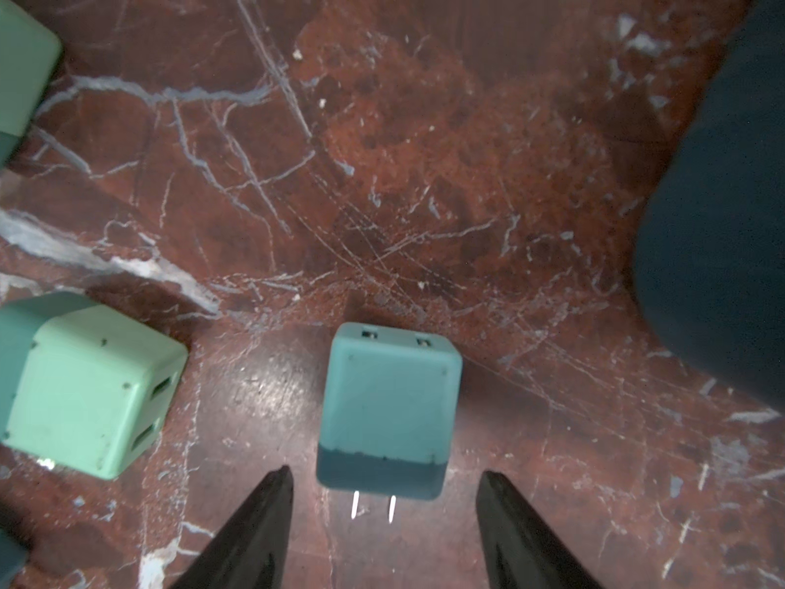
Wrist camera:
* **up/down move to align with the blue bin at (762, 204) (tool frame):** 73 millimetres up
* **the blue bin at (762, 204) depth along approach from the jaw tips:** 7 millimetres
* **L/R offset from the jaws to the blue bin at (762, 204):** 78 millimetres to the right
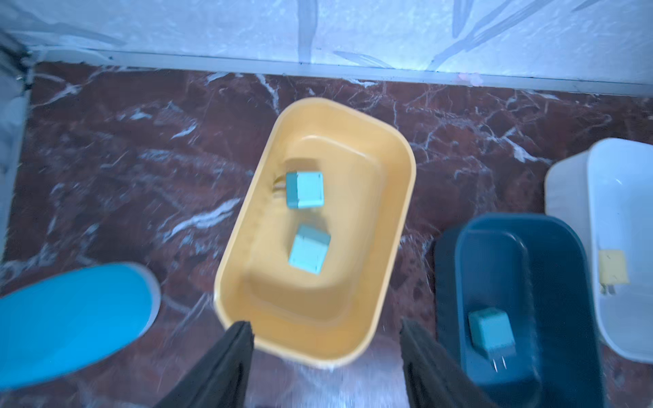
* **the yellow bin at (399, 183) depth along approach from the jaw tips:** 192 millimetres
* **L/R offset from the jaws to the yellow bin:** 90 millimetres to the right
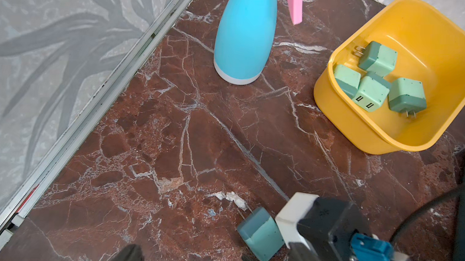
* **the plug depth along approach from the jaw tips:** 105 millimetres
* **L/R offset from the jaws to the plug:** 55 millimetres to the right
